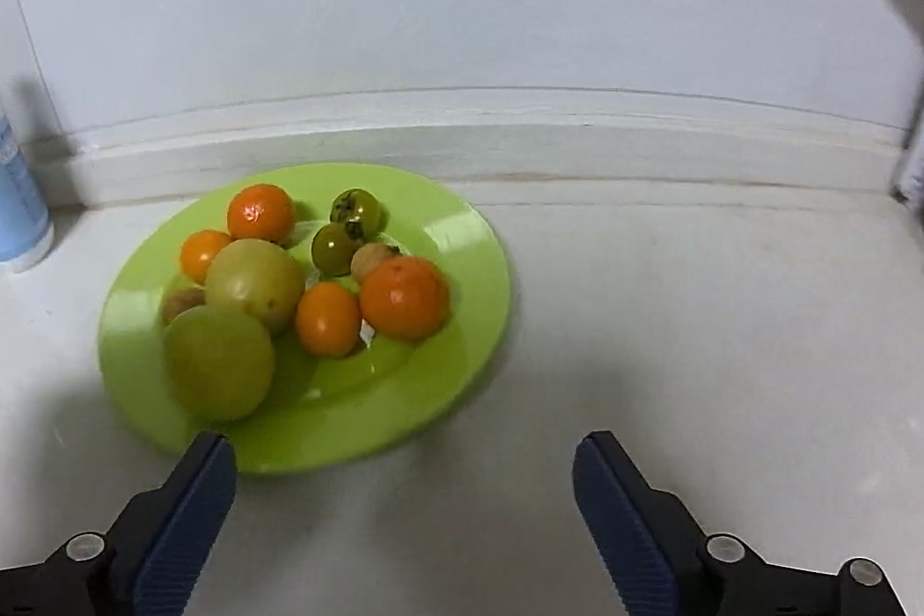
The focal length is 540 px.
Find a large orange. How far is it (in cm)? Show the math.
Pixel: (404, 296)
Endpoints: (360, 298), (449, 298)
Apparent span = 449 - 360 = 89 px
Real span ≈ 4.1 cm
Distance = focal length × real span / apparent span = 540 × 4.1 / 89 = 24.9 cm
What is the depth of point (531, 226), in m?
0.331
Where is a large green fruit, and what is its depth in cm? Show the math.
Pixel: (218, 355)
Endpoints: (209, 307), (232, 420)
Apparent span = √((232 - 209)² + (420 - 307)²) = 115 px
Real span ≈ 4.8 cm
Distance = focal length × real span / apparent span = 540 × 4.8 / 115 = 22.5 cm
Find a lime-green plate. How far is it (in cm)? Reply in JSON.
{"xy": [326, 411], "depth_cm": 22.8}
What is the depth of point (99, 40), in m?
0.309
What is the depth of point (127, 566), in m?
0.068
